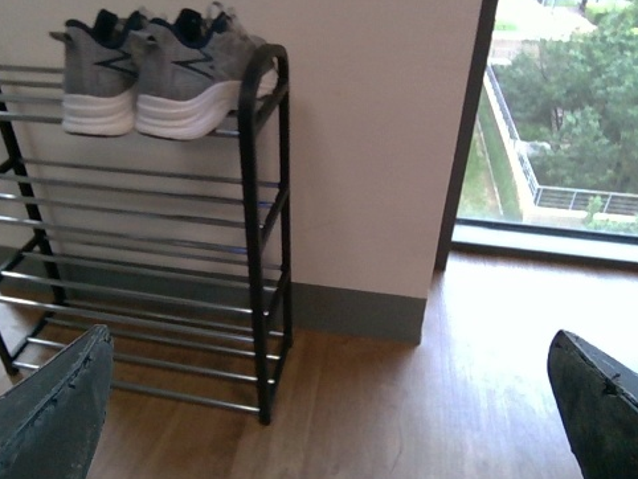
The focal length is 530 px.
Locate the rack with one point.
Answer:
(268, 234)

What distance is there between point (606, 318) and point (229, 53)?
98.4cm

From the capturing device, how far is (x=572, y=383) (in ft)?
0.313

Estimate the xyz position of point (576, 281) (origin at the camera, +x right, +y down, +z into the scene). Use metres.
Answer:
(0.587, 0.095, 1.239)

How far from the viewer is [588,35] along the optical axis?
1.029m

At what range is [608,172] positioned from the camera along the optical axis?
3.885 ft

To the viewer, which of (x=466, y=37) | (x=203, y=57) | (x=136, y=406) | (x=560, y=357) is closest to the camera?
(x=560, y=357)

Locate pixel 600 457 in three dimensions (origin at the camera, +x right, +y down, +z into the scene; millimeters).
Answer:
(46, 35, 89)

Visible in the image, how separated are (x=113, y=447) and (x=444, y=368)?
0.596 metres

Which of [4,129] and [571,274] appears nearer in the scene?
[4,129]

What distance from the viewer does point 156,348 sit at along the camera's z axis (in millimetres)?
1016

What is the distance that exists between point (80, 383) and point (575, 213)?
1.330 metres

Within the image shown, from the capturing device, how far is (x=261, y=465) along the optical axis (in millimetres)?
827

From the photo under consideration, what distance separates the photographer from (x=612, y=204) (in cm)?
122.4

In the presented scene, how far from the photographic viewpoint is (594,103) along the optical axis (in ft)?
3.626

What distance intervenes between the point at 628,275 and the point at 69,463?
1.396 metres

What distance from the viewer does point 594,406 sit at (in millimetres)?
89
